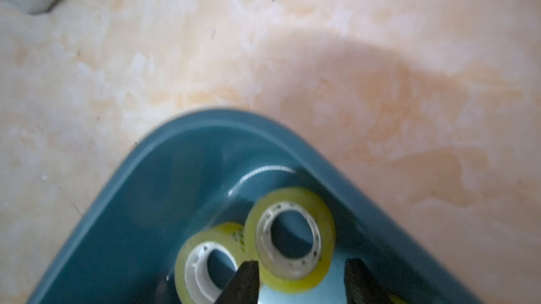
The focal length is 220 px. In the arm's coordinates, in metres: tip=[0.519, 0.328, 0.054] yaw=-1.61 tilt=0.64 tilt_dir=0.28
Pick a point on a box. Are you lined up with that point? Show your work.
Box: at (121, 184)
Spot straight below the gripper: (304, 267)
Offset right in the image ≈ -0.060 m
Offset up in the image ≈ 0.038 m
Image right, in the arm's axes = (cos(yaw), sin(yaw)) = (cos(-1.61), sin(-1.61)) = (-0.039, -0.999)
Image up, in the arm's axes = (-sin(yaw), cos(yaw)) = (0.999, -0.039)
Move = offset right × image right + offset up × image up = -0.060 × (-0.039, -0.999) + 0.038 × (0.999, -0.039) = (0.040, 0.058) m
New position = tip + move = (0.519, 0.328) + (0.040, 0.058) = (0.559, 0.386) m
Distance to move = √(0.040² + 0.058²) = 0.070 m
Lined up (within 0.02 m)? 0.070 ≥ 0.02, so no
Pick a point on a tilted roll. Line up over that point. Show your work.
Tilted roll: at (291, 235)
Spot straight below the gripper: (304, 267)
Offset right in the image ≈ -0.010 m
Offset up in the image ≈ 0.013 m
Image right, in the arm's axes = (cos(yaw), sin(yaw)) = (cos(-1.61), sin(-1.61)) = (-0.039, -0.999)
Image up, in the arm's axes = (-sin(yaw), cos(yaw)) = (0.999, -0.039)
Move = offset right × image right + offset up × image up = -0.010 × (-0.039, -0.999) + 0.013 × (0.999, -0.039) = (0.013, 0.009) m
New position = tip + move = (0.519, 0.328) + (0.013, 0.009) = (0.532, 0.337) m
Distance to move = √(0.013² + 0.009²) = 0.016 m
Already lined up (within 0.02 m)? 0.016 < 0.02, so yes
